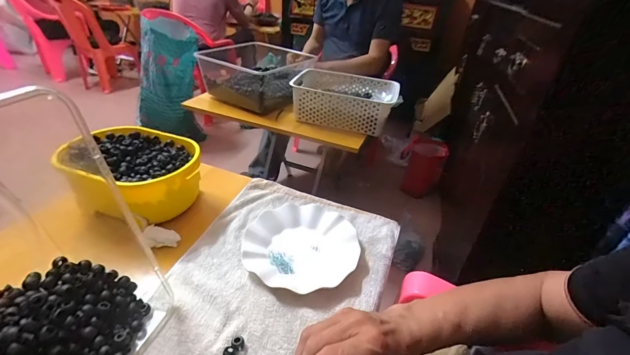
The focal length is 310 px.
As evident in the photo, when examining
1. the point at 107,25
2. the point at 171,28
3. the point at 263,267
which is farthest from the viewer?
the point at 107,25

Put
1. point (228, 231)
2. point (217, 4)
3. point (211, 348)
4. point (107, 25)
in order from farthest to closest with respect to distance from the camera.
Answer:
1. point (107, 25)
2. point (217, 4)
3. point (228, 231)
4. point (211, 348)

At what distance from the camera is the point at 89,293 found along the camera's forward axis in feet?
1.205

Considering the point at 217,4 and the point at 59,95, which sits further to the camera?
the point at 217,4

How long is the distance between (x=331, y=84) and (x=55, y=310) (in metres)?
0.908

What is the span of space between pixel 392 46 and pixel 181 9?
4.428 feet

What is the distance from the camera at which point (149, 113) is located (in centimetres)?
159.8

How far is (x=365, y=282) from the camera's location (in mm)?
472

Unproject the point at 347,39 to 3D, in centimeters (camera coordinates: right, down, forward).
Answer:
(18.1, -75.9, 170.6)

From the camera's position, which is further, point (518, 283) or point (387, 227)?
point (387, 227)

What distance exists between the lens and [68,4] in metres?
1.954

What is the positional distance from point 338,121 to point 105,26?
7.676ft

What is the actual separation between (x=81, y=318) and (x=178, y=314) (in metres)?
0.104

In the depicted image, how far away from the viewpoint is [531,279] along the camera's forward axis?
411 millimetres

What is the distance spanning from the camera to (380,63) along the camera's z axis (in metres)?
1.370

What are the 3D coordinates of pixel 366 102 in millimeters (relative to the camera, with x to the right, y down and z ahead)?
(141, -205, 849)

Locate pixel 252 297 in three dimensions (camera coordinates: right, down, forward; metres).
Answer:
(-0.088, 0.168, 0.439)

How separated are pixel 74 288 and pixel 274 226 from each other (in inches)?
11.05

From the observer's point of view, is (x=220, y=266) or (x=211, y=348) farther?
(x=220, y=266)

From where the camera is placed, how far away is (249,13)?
2.252 metres

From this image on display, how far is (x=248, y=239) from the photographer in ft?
1.621

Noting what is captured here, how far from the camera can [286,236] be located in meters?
0.522

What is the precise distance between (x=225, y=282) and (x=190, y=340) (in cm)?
8.7
